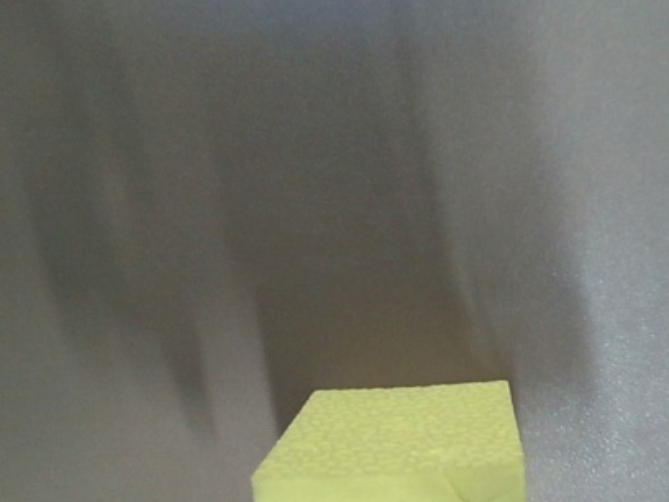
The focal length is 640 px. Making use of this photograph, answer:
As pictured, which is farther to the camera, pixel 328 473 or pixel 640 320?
pixel 640 320

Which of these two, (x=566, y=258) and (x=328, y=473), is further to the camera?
(x=566, y=258)

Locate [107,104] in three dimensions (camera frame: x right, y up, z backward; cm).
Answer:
(-6.5, 4.2, -19.8)

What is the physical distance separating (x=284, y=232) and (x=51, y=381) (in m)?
0.09

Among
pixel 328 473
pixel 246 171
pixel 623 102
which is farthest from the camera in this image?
pixel 246 171

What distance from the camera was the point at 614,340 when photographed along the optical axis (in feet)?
0.57

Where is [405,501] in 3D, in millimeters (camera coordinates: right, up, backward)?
(15, -53, -130)

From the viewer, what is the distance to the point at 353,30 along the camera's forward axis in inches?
7.14

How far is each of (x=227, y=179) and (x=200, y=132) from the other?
0.60 inches

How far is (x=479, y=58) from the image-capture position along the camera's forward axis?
0.17 metres

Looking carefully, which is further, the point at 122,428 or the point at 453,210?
the point at 122,428

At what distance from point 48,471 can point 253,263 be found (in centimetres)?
10.1

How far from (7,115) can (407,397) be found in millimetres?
145

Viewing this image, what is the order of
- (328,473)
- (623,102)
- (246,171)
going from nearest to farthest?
(328,473) < (623,102) < (246,171)

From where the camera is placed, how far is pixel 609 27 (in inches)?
6.60

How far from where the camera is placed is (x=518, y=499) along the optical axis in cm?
12.5

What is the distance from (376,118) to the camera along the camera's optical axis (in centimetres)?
18.2

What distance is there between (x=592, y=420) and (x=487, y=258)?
59 mm

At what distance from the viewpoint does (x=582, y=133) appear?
172mm

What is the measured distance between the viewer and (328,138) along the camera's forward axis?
0.609 ft

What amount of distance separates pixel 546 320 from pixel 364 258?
56 mm

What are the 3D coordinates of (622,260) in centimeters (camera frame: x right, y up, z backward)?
(8.2, -0.2, -17.3)

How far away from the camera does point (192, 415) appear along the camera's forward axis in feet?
0.67
